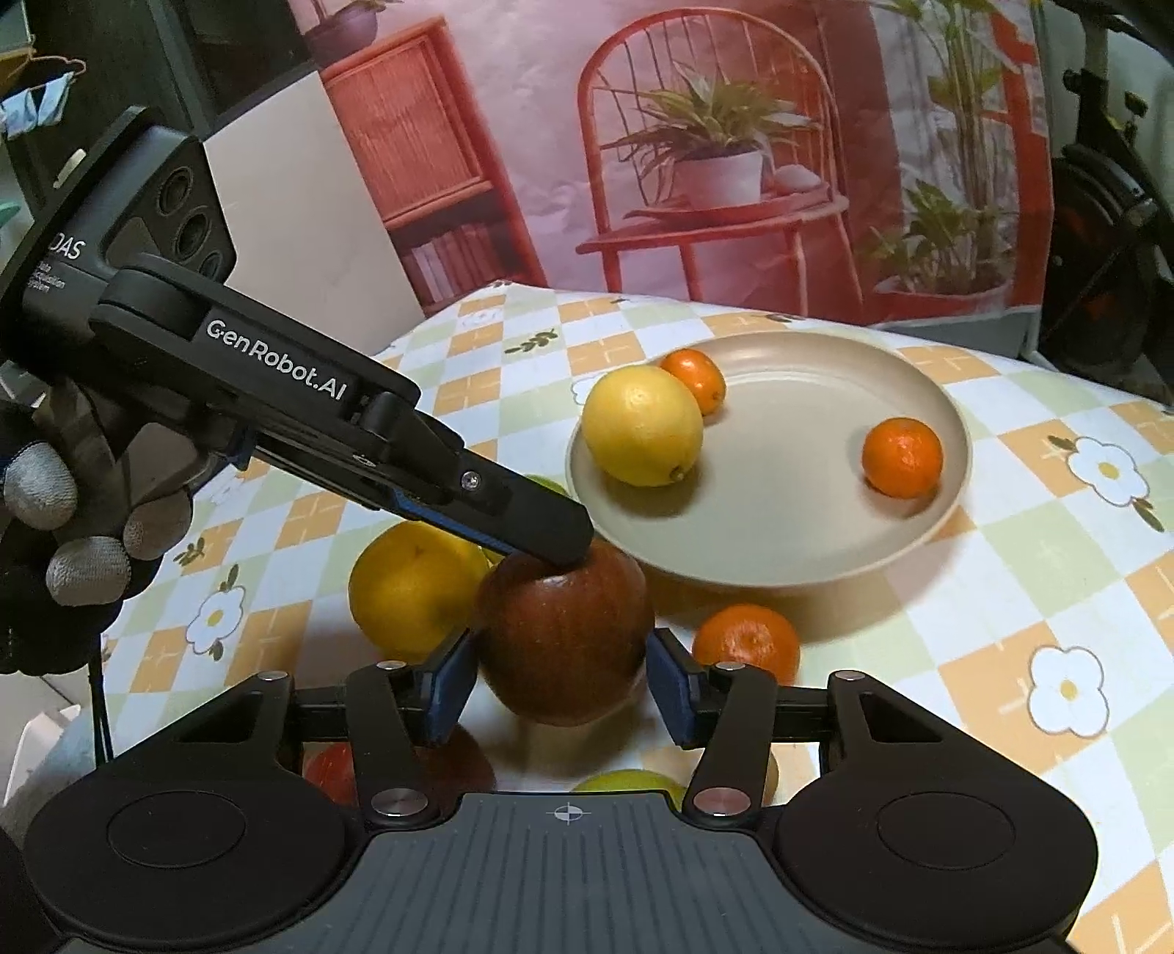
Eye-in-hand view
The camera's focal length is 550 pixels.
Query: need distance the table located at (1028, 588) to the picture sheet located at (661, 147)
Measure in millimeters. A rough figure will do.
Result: ~768 millimetres
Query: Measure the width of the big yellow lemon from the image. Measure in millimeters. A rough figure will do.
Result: ~55 millimetres
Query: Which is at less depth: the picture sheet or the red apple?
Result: the red apple
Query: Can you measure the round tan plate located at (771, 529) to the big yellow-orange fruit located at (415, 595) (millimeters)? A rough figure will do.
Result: ~149 millimetres
